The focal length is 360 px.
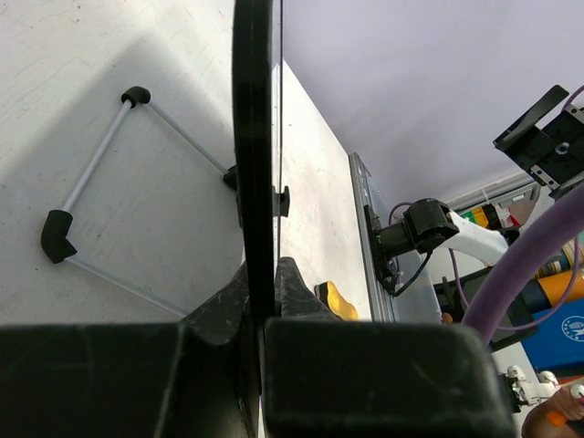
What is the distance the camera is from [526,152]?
19.29 inches

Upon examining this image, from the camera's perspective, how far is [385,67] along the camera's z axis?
29.96 inches

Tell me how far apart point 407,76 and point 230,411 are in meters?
0.836

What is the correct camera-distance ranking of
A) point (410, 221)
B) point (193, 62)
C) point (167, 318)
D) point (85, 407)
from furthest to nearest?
1. point (410, 221)
2. point (193, 62)
3. point (167, 318)
4. point (85, 407)

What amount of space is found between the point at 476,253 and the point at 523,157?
0.283 metres

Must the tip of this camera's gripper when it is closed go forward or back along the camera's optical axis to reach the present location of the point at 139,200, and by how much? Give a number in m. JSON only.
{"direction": "forward", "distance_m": 0.081}

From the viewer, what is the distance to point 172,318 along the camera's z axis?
8.45 inches

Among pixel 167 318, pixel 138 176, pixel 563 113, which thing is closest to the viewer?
pixel 167 318

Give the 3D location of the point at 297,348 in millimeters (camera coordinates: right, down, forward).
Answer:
(1, 12, 33)

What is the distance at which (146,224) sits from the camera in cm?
22.8

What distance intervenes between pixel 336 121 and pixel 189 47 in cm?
52.4

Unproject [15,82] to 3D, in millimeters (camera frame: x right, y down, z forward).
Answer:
(-143, -74, 188)

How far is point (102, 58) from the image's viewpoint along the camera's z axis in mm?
254

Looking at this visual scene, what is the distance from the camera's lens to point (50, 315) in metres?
0.158

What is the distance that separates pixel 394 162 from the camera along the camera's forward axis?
929mm

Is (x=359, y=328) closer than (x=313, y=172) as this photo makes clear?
Yes

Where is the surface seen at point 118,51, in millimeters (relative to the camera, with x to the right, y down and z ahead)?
(-128, -131, 273)

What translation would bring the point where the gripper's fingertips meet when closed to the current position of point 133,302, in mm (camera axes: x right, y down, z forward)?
(-78, 27, 47)

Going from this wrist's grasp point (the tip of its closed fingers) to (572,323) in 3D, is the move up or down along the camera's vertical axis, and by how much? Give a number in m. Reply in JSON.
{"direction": "down", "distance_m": 0.586}

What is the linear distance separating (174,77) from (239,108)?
0.312 metres

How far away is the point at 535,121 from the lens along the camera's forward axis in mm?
468

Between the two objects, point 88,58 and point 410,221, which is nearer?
point 88,58

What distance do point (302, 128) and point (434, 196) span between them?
1.823 ft

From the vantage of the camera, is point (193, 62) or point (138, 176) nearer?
point (138, 176)

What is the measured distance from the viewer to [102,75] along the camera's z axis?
0.812 feet

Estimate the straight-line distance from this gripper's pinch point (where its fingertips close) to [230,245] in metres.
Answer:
0.154

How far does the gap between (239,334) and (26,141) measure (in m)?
0.175
